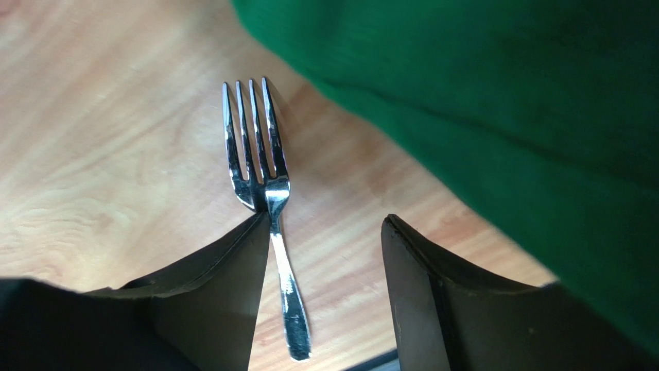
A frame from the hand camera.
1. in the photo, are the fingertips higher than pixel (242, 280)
Yes.
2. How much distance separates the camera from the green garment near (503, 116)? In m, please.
The depth at the green garment near (503, 116) is 0.135 m.
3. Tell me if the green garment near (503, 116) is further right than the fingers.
yes
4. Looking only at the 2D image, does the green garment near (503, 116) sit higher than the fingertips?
Yes.
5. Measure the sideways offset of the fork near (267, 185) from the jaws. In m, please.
The lateral offset of the fork near (267, 185) from the gripper fingertips is 0.025 m left.
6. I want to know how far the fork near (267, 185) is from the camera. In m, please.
By my estimate, the fork near (267, 185) is 0.145 m from the camera.
